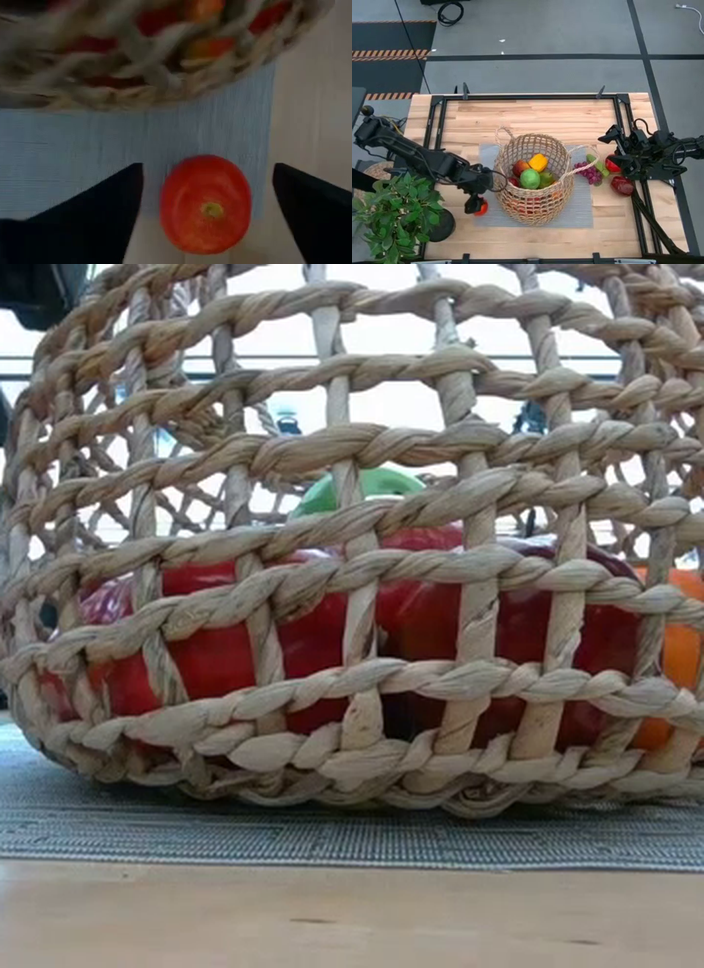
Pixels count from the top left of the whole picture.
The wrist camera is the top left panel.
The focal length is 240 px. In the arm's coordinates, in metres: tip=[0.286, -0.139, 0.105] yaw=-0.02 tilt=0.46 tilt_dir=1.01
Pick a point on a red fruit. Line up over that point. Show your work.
Red fruit: pixel (205, 203)
Spot straight below the gripper: (178, 163)
Gap right in the image ≈ 0.016 m
Gap up in the image ≈ -0.027 m
Image right, in the arm's axes = (cos(yaw), sin(yaw)) = (cos(-0.02), sin(-0.02)) = (1.000, -0.020)
Image up, in the arm's axes = (-sin(yaw), cos(yaw)) = (0.020, 1.000)
Move = gap right × image right + gap up × image up = 0.016 × (1.000, -0.020) + (-0.027) × (0.020, 1.000) = (0.015, -0.027) m
New position = tip + move = (0.286, -0.139) + (0.015, -0.027) = (0.301, -0.166) m
Distance to move = √(0.015² + (-0.027)²) = 0.031 m
Lined up before moving (within 0.02 m)? 0.031 ≥ 0.02, so no
